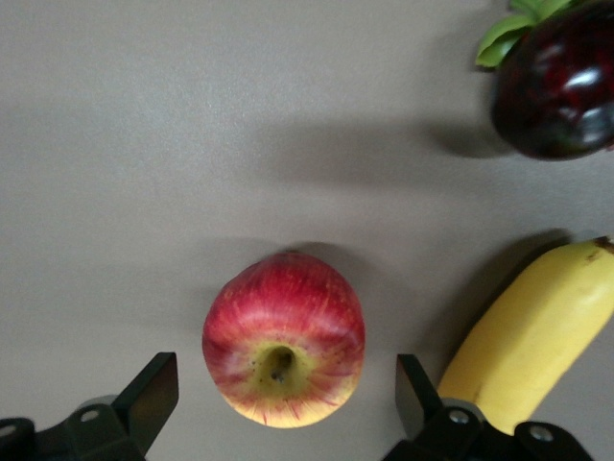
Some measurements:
Input: Q: how far are the fingertips from the banana at pixel (537, 337) (centimeters)? Answer in a sentence.
Output: Distance from the claw tips to the banana at pixel (537, 337) is estimated at 11.4 centimetres.
Input: Q: how far are the fingertips from the apple at pixel (284, 351) (centimeters)? Answer in a sentence.
Output: Distance from the claw tips to the apple at pixel (284, 351) is estimated at 1.5 centimetres.
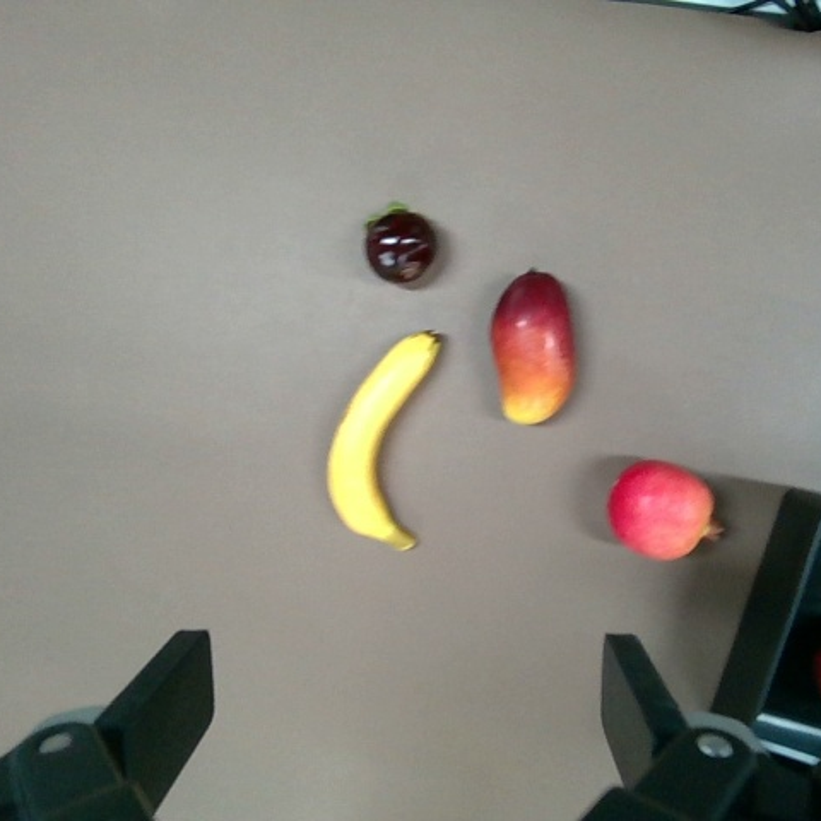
Input: Q: how far are the fingertips from the box at pixel (785, 599) (centimeters)? Answer in a sentence.
Output: Distance from the claw tips to the box at pixel (785, 599) is estimated at 40.6 centimetres.
